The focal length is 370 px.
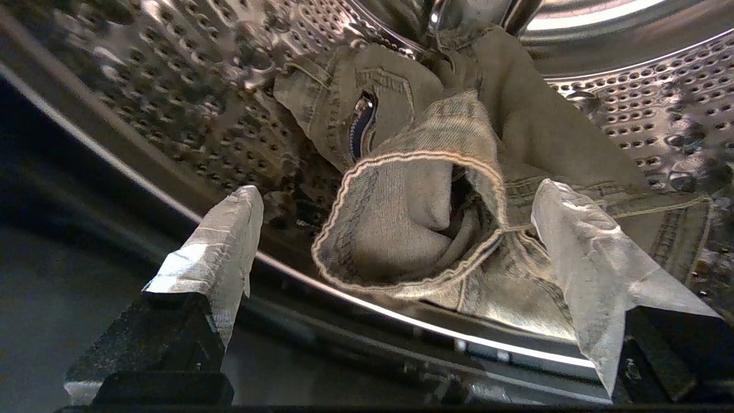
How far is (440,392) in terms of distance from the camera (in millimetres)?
201
